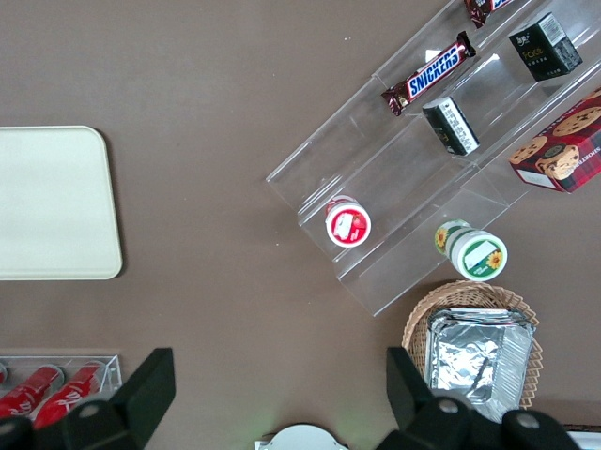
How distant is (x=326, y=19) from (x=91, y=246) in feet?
1.727

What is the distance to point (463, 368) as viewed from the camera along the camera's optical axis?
59.5cm

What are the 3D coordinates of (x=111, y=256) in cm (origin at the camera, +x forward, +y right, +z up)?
(64.0, -33.3, -5.9)

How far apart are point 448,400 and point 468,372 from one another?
0.571 meters

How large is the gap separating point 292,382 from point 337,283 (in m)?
0.218

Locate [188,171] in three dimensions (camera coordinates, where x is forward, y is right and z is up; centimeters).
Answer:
(60.3, -19.1, 8.3)

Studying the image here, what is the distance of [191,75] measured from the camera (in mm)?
566

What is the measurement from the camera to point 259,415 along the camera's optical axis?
0.720 metres

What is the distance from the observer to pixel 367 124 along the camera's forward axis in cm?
57.8

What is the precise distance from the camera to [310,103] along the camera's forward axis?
57.2 centimetres

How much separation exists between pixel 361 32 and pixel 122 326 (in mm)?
639

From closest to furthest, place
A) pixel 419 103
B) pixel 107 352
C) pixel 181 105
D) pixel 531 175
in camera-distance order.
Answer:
1. pixel 531 175
2. pixel 419 103
3. pixel 181 105
4. pixel 107 352

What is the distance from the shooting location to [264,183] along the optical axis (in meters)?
0.607

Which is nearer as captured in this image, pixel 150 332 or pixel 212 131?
pixel 212 131

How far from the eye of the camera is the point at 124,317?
2.212 ft

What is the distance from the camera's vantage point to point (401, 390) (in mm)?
119

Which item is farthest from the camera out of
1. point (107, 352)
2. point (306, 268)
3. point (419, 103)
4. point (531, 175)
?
point (107, 352)

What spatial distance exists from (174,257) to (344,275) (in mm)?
293

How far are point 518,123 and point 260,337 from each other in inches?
21.57

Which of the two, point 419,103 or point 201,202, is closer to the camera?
point 419,103

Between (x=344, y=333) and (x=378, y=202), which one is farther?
(x=344, y=333)

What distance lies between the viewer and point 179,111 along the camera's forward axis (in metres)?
0.579

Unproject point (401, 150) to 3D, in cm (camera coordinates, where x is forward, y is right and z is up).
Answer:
(58.6, 15.0, 11.3)
